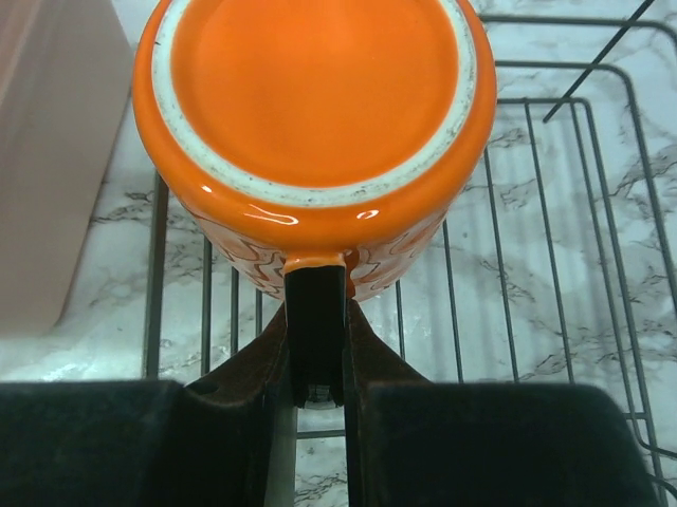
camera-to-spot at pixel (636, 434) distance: 23.9cm.
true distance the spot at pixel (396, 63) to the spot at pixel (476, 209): 19.5cm.
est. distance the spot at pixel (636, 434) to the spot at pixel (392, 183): 25.6cm.
